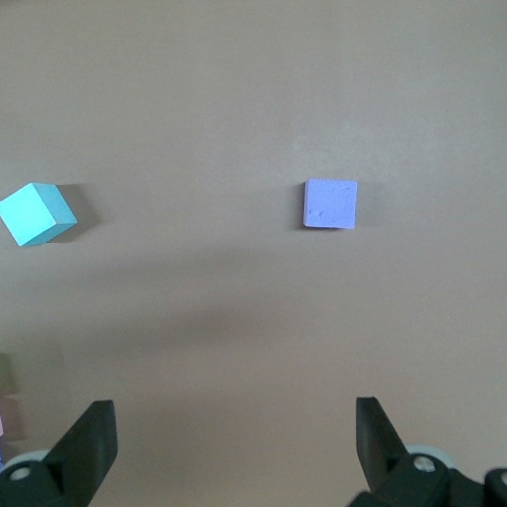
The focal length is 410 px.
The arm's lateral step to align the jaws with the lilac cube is 10 centimeters to the right.
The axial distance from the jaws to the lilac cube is 36 centimeters.
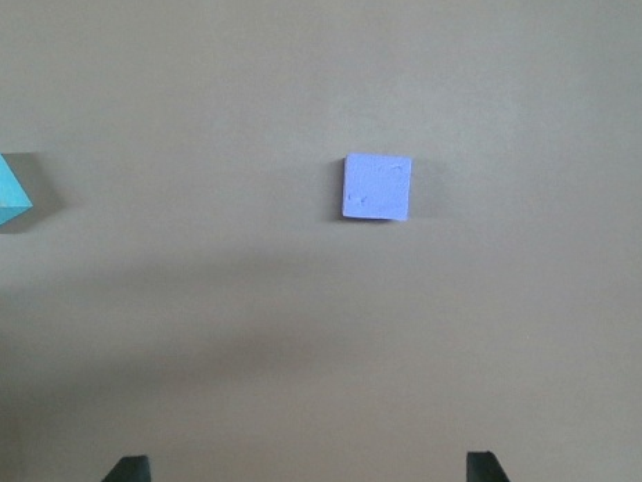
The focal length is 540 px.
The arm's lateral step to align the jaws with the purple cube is 4 centimeters to the right.
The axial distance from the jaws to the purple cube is 35 centimeters.
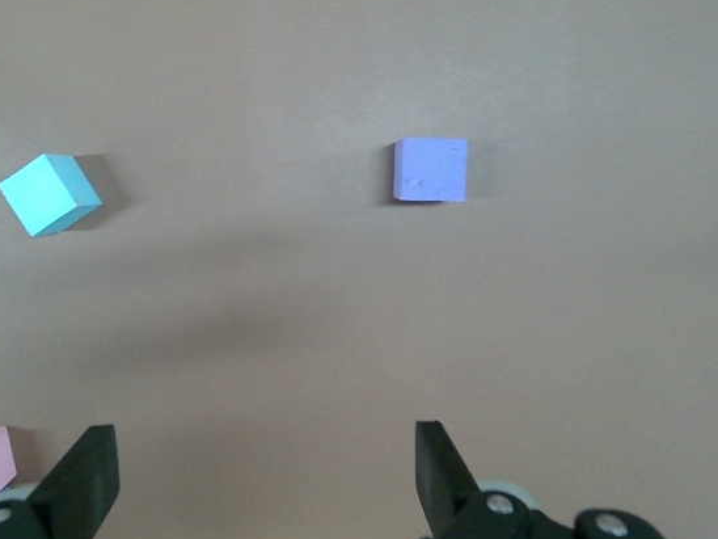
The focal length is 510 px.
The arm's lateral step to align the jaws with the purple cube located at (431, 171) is 14 centimeters to the right.
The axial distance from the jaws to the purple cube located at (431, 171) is 33 centimeters.
